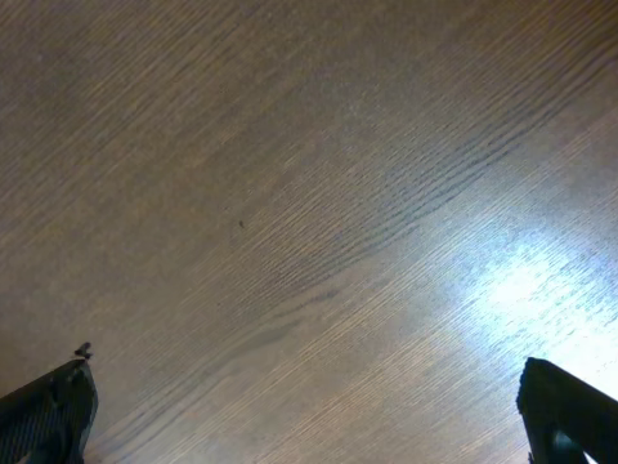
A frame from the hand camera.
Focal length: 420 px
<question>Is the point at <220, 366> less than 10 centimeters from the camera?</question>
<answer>No.</answer>
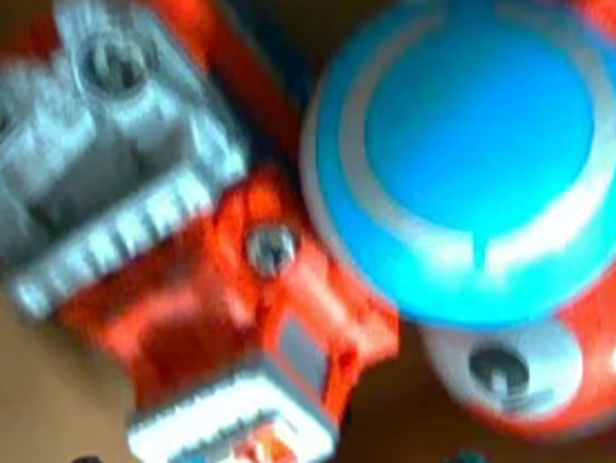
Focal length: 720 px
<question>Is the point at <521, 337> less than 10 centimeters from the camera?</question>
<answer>No.</answer>
